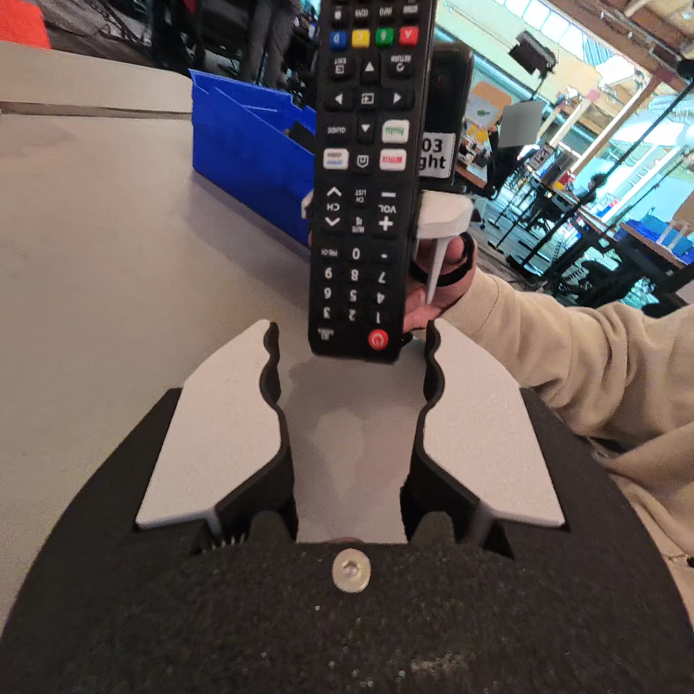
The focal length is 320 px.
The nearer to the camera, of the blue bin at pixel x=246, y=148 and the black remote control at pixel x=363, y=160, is the black remote control.
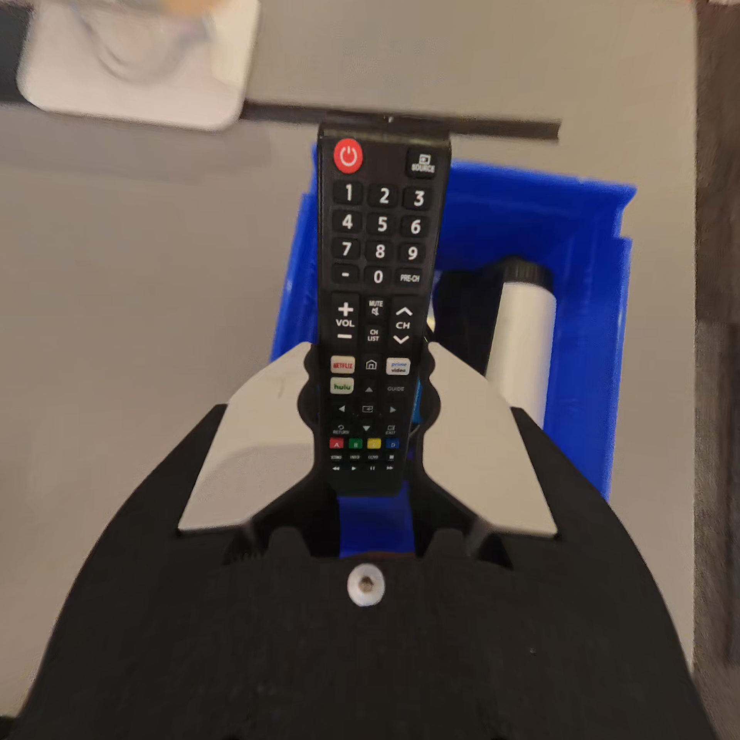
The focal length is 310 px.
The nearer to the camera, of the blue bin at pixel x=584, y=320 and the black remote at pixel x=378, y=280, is the black remote.
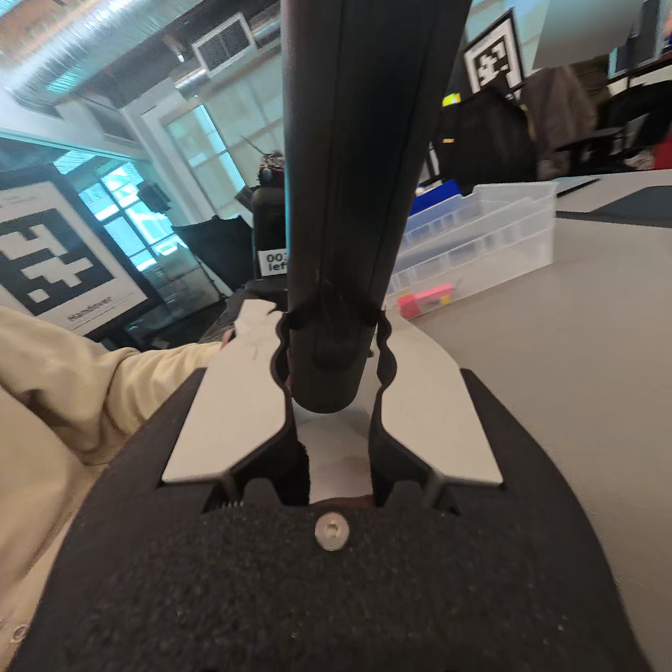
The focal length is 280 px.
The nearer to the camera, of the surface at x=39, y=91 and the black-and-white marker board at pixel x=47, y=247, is the black-and-white marker board at pixel x=47, y=247.
